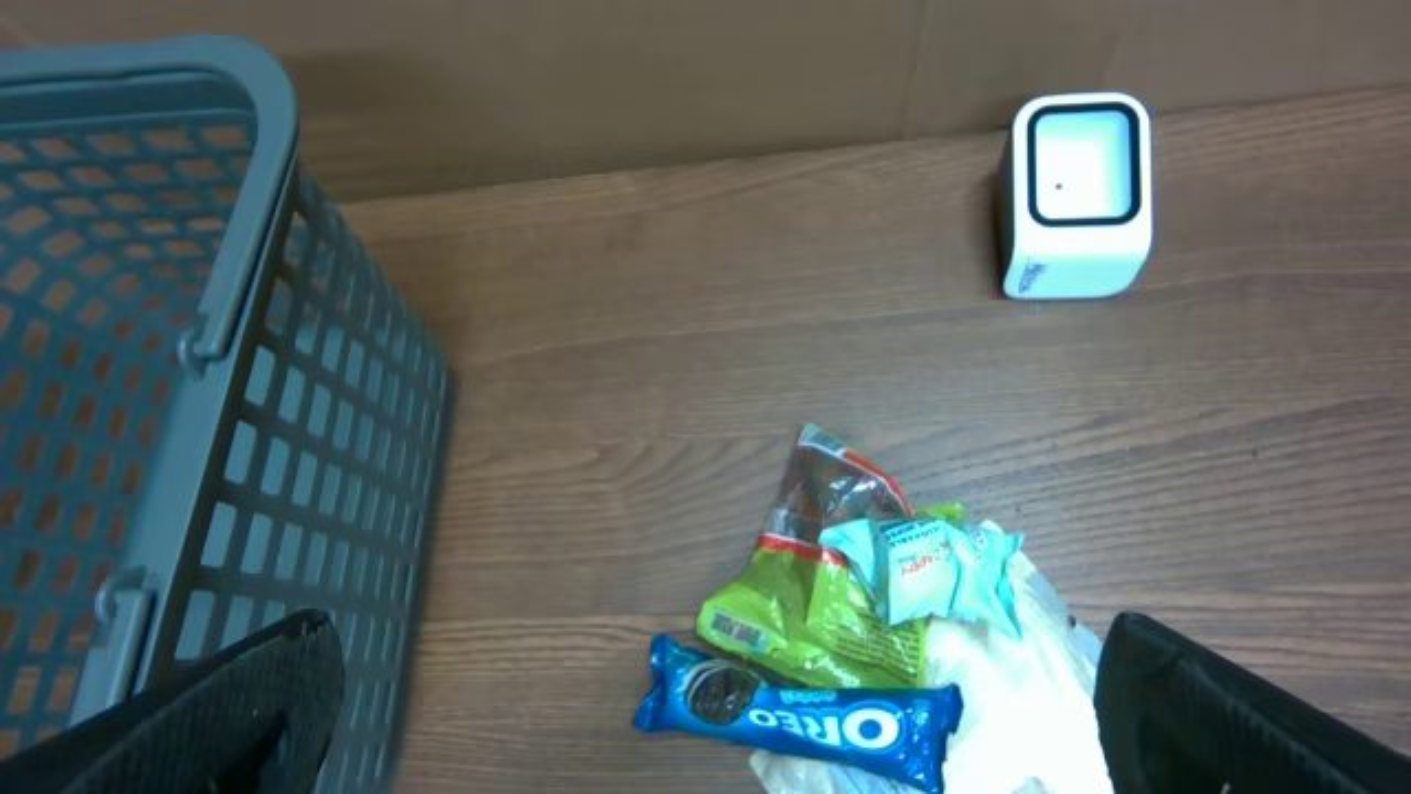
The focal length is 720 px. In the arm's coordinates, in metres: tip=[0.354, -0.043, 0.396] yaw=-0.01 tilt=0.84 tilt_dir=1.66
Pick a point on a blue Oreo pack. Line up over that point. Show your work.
Blue Oreo pack: at (799, 717)
Spot straight below the gripper: (769, 680)
Error right in the image ≈ 0.016 m
Error up in the image ≈ -0.020 m
Image right, in the arm's axes = (cos(yaw), sin(yaw)) = (cos(-0.01), sin(-0.01)) = (1.000, -0.010)
Image up, in the arm's axes = (-sin(yaw), cos(yaw)) = (0.010, 1.000)
Move = error right × image right + error up × image up = 0.016 × (1.000, -0.010) + (-0.020) × (0.010, 1.000) = (0.016, -0.020) m
New position = tip + move = (0.354, -0.043) + (0.016, -0.020) = (0.370, -0.063) m
Length of the move = √(0.016² + (-0.020)²) = 0.026 m
Lined up already (within 0.02 m)? 0.026 ≥ 0.02, so no
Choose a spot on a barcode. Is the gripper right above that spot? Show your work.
Barcode: at (735, 631)
Spot straight below the gripper: (769, 680)
Error right in the image ≈ -0.021 m
Error up in the image ≈ 0.030 m
Image right, in the arm's axes = (cos(yaw), sin(yaw)) = (cos(-0.01), sin(-0.01)) = (1.000, -0.010)
Image up, in the arm's axes = (-sin(yaw), cos(yaw)) = (0.010, 1.000)
Move = error right × image right + error up × image up = -0.021 × (1.000, -0.010) + 0.030 × (0.010, 1.000) = (-0.021, 0.030) m
New position = tip + move = (0.354, -0.043) + (-0.021, 0.030) = (0.333, -0.013) m
Length of the move = √((-0.021)² + 0.030²) = 0.037 m
Lined up (within 0.02 m)? 0.037 ≥ 0.02, so no
